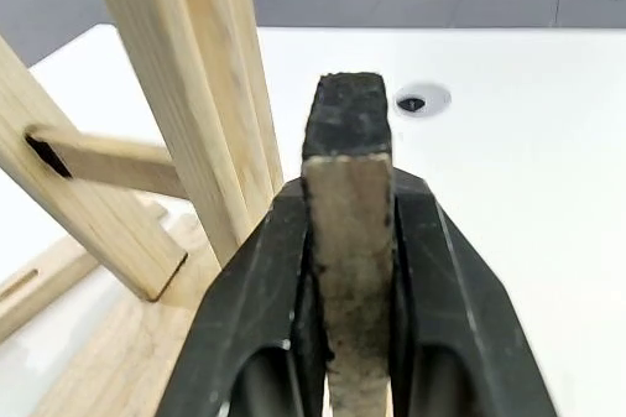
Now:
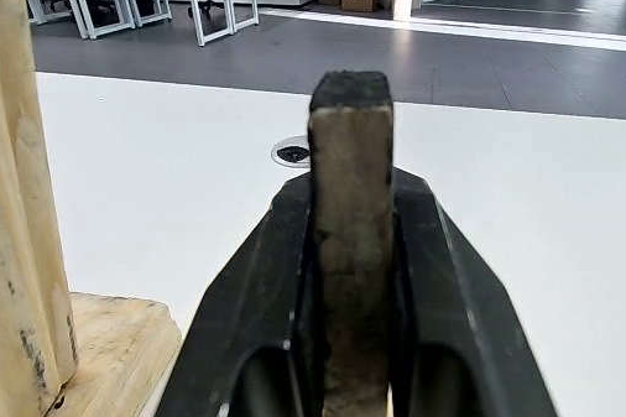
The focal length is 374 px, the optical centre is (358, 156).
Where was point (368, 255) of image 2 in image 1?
on the gripper
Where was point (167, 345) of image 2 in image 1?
hidden
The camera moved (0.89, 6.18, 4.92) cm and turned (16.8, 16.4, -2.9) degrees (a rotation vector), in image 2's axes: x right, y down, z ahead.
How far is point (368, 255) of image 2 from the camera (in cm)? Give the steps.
In image 1: it moves with the camera, so can't triangulate
Depth ~ 6.2 cm
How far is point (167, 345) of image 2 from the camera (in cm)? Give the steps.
In image 1: hidden, so can't triangulate
Depth ~ 14.4 cm
